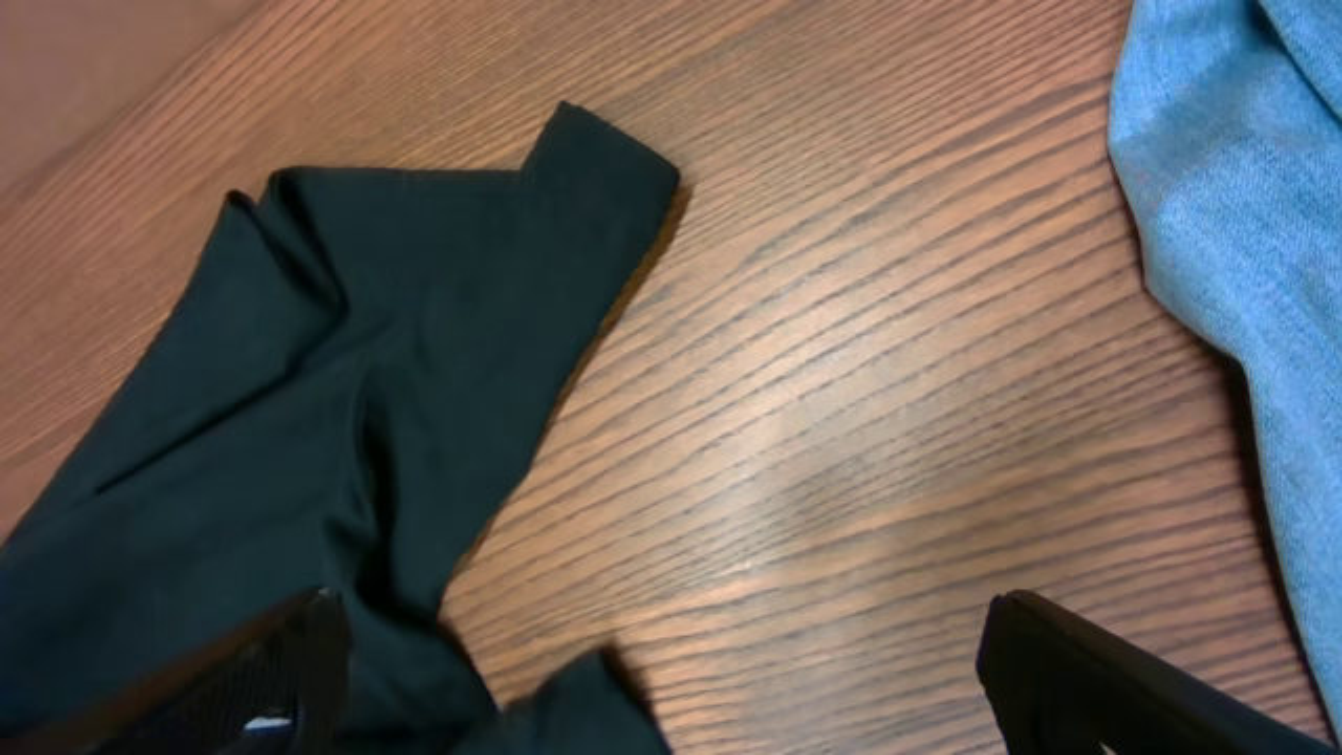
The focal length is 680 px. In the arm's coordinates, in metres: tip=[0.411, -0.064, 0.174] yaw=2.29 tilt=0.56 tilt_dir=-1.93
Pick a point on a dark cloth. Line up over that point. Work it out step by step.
Dark cloth: at (300, 458)
Spot straight below the gripper: (800, 491)
Gap right in the image ~ -0.253 m
Gap up in the image ~ 0.007 m
Image right, in the arm's axes = (cos(yaw), sin(yaw)) = (cos(2.29), sin(2.29)) = (-0.659, 0.752)
Image up, in the arm's axes = (-sin(yaw), cos(yaw)) = (-0.752, -0.659)
Move = gap right * image right + gap up * image up = -0.253 * (-0.659, 0.752) + 0.007 * (-0.752, -0.659) = (0.161, -0.195) m
Goal = tip + move = (0.411, -0.064) + (0.161, -0.195) = (0.572, -0.259) m
Distance to move = sqrt(0.161**2 + (-0.195)**2) = 0.253 m
Lined up already (within 0.02 m)? 0.253 >= 0.02, so no
